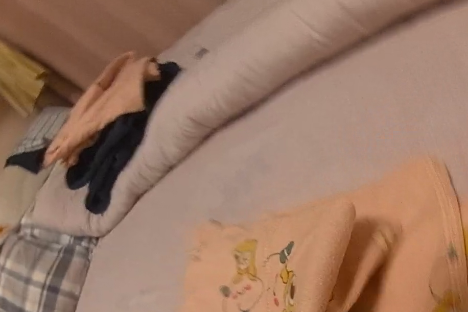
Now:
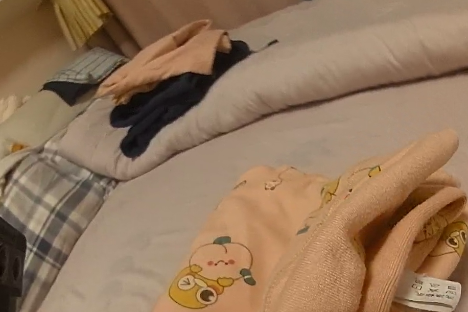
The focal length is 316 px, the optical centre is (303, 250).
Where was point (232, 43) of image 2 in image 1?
[160, 68]
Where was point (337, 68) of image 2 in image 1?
[259, 64]
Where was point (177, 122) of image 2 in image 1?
[128, 167]
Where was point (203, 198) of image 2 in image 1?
[164, 248]
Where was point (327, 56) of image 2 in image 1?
[245, 55]
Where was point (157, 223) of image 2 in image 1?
[132, 283]
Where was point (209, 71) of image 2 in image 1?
[141, 106]
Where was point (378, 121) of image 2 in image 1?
[316, 113]
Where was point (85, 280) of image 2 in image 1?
out of view
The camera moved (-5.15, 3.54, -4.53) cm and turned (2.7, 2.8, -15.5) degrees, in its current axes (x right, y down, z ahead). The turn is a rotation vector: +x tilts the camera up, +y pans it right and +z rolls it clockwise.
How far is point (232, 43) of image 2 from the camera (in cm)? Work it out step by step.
Match in image 1: (160, 68)
Lens distortion: too large to triangulate
Estimated depth ≈ 54.1 cm
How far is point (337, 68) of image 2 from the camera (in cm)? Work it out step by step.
Match in image 1: (259, 64)
Lens distortion: too large to triangulate
Estimated depth ≈ 35.0 cm
